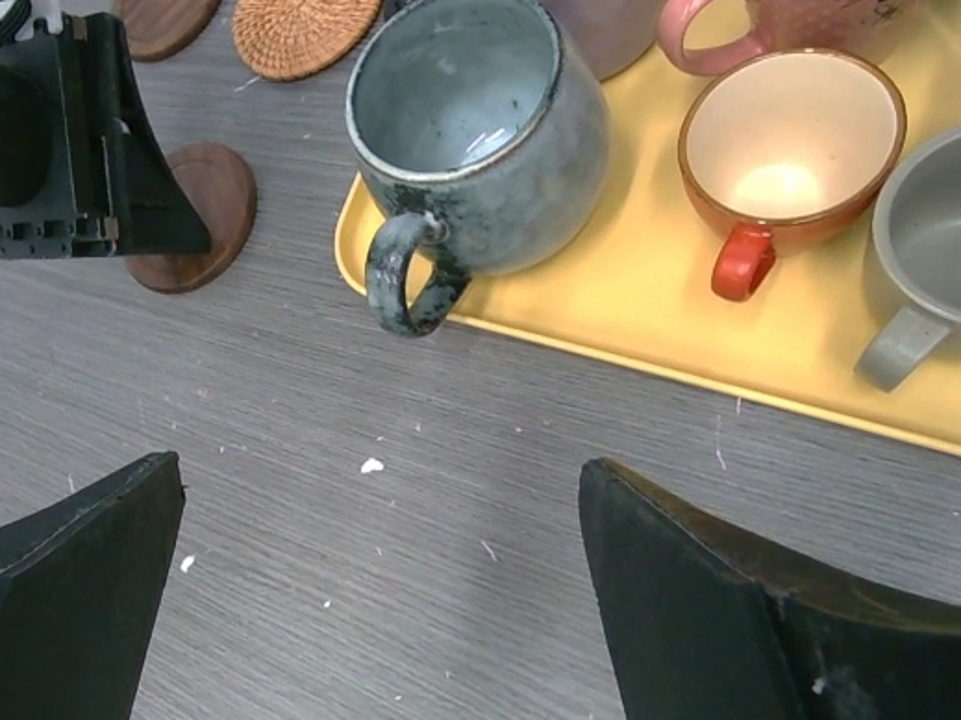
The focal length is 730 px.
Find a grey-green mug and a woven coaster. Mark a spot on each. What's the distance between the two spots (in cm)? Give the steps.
Grey-green mug: at (939, 200), depth ≈ 23.7 cm
Woven coaster: at (310, 4), depth ≈ 40.5 cm
Difference across the image ≈ 27.2 cm
Depth difference = 40.5 - 23.7 = 16.8 cm
Distance = √(difference across the image² + depth difference²) = √(27.2² + 16.8²) = 32.0 cm
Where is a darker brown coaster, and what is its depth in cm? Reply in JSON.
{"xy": [215, 176], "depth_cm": 40.1}
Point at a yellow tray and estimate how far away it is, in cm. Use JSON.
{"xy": [626, 300], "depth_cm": 29.4}
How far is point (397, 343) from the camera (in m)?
0.336
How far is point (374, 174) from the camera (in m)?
0.258
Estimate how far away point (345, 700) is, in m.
0.304
